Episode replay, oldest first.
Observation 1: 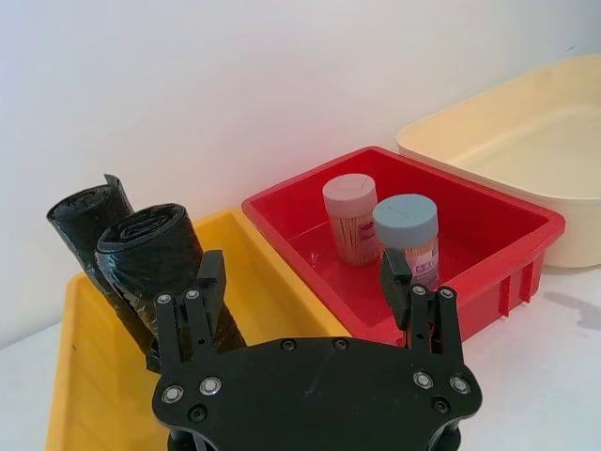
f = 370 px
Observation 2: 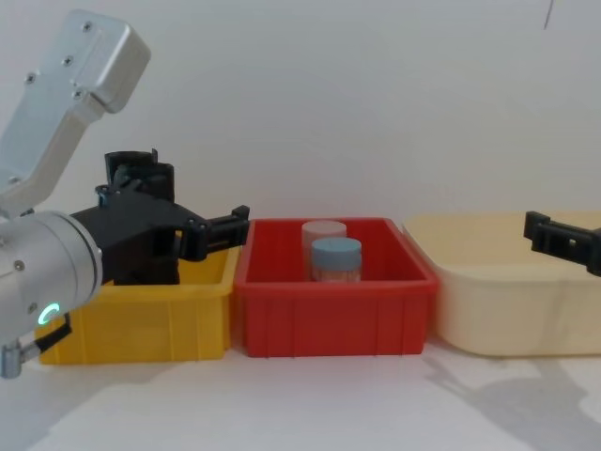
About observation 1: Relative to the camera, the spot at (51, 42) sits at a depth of 12.9 inches.
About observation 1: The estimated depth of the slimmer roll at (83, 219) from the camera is 9.5 inches.
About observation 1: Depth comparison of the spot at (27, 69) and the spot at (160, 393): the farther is the spot at (27, 69).
